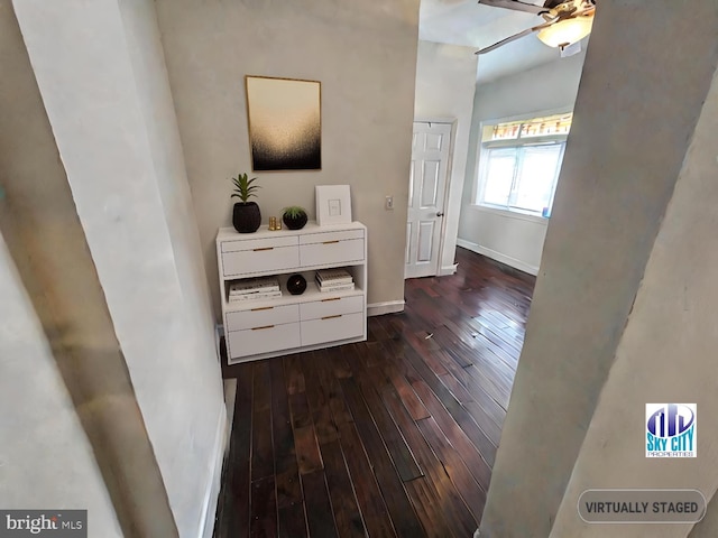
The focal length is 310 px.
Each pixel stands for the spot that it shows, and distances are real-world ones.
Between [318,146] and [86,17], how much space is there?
1.84 m

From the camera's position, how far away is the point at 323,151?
246cm

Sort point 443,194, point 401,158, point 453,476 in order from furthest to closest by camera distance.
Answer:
point 443,194 > point 401,158 > point 453,476

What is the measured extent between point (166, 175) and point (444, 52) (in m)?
3.47

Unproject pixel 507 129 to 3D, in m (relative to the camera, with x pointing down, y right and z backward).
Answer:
(-2.08, 2.22, -4.55)

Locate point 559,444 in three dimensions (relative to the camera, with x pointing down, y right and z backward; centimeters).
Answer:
(47, 54, -82)

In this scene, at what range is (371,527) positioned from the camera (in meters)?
1.29

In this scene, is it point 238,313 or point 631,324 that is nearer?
point 631,324

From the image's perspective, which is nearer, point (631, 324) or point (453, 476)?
point (631, 324)

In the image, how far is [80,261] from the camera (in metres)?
0.64

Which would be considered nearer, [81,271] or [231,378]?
[81,271]

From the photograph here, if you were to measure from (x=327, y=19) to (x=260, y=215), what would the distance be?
1495 mm

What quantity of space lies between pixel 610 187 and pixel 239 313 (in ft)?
7.10

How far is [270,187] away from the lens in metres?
2.42

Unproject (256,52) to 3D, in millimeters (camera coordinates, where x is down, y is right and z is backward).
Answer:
(-1517, -718, -2133)

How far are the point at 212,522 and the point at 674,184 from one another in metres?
1.82

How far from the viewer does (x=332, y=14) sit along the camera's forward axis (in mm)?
2201

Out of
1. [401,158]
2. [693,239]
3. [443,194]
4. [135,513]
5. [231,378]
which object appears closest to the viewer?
[693,239]

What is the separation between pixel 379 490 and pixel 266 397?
36.7 inches

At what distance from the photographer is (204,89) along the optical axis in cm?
210

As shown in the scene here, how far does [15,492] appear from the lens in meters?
0.57

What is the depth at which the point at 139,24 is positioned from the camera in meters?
1.27

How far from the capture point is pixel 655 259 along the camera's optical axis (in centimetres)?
59
